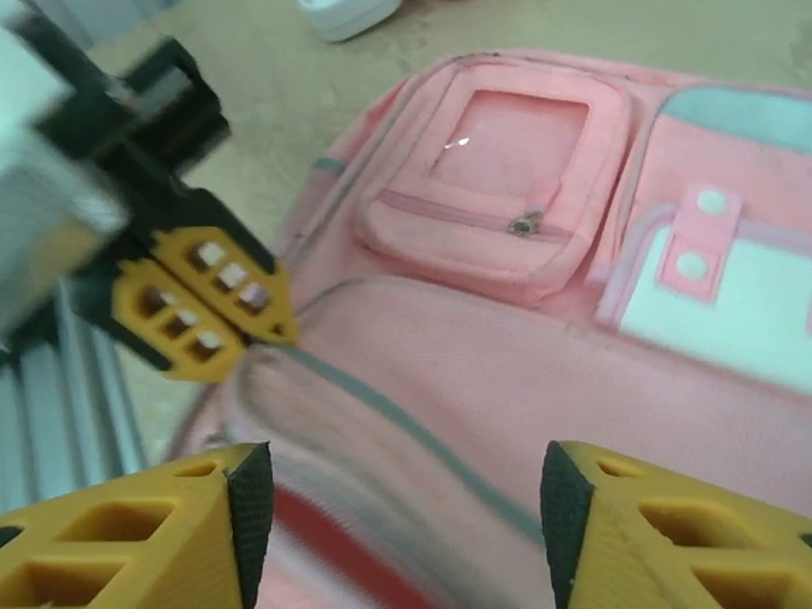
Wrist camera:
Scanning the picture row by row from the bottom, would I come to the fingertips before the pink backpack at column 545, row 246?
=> Yes.
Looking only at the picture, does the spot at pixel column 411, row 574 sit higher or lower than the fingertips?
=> Lower.
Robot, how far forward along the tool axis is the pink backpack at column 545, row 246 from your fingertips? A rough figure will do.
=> Around 16cm.
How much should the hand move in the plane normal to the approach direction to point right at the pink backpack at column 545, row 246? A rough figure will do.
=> Right by 6cm; down by 3cm.
